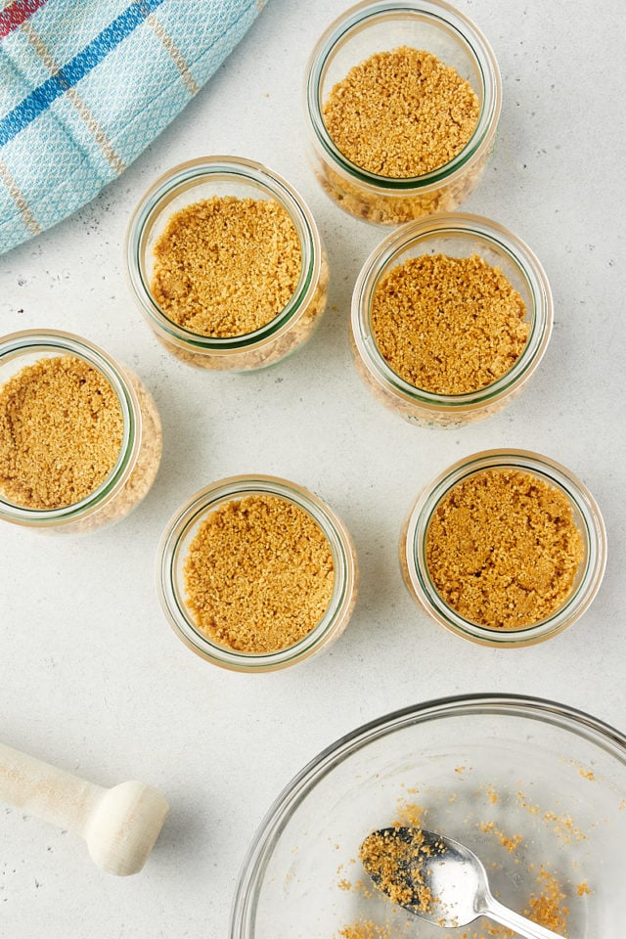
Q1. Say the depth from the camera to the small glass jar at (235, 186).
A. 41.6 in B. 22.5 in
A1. B

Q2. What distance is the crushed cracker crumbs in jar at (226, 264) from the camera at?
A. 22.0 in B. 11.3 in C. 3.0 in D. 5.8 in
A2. A

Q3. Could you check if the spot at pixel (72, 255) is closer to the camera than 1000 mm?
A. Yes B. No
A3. A

